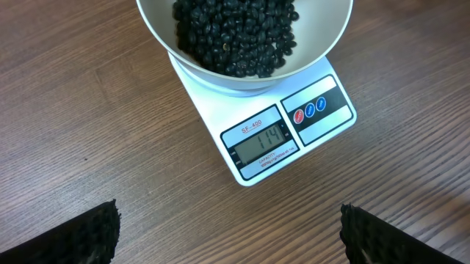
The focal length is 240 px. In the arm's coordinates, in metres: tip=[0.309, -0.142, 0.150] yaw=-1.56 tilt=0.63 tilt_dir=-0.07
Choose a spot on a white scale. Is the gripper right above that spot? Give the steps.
White scale: pixel (268, 125)
Spot straight below the gripper: (226, 189)
Gap right in the image ≈ 0.042 m
Gap up in the image ≈ 0.066 m
Image right, in the arm's axes = (cos(yaw), sin(yaw)) = (cos(-1.56), sin(-1.56)) = (0.011, -1.000)
Image up, in the arm's axes = (-sin(yaw), cos(yaw)) = (1.000, 0.011)
Move = gap right × image right + gap up × image up = 0.042 × (0.011, -1.000) + 0.066 × (1.000, 0.011) = (0.066, -0.041) m
Goal = tip + move = (0.309, -0.142) + (0.066, -0.041) = (0.375, -0.183) m
Distance to move = √(0.066² + (-0.041)²) = 0.078 m
Lined up (within 0.02 m)? 0.078 ≥ 0.02, so no
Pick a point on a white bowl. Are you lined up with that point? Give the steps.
White bowl: pixel (319, 28)
Spot straight below the gripper: (226, 189)
Gap right in the image ≈ 0.081 m
Gap up in the image ≈ 0.147 m
Image right, in the arm's axes = (cos(yaw), sin(yaw)) = (cos(-1.56), sin(-1.56)) = (0.011, -1.000)
Image up, in the arm's axes = (-sin(yaw), cos(yaw)) = (1.000, 0.011)
Move = gap right × image right + gap up × image up = 0.081 × (0.011, -1.000) + 0.147 × (1.000, 0.011) = (0.148, -0.079) m
Goal = tip + move = (0.309, -0.142) + (0.148, -0.079) = (0.457, -0.221) m
Distance to move = √(0.148² + (-0.079)²) = 0.168 m
Lined up (within 0.02 m)? 0.168 ≥ 0.02, so no
